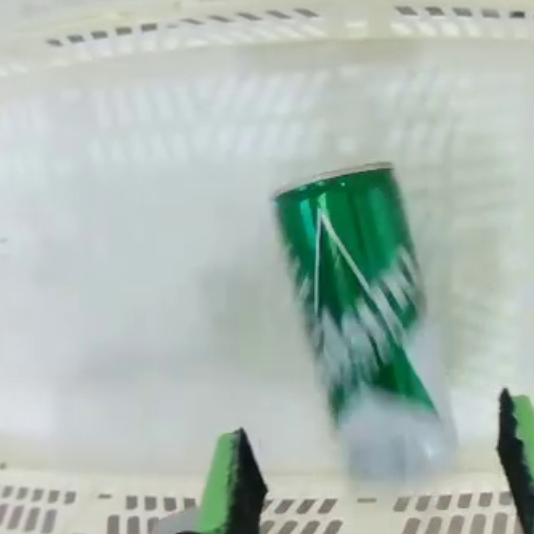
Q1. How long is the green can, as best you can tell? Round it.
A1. 14 cm

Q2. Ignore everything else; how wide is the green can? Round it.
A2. 5 cm

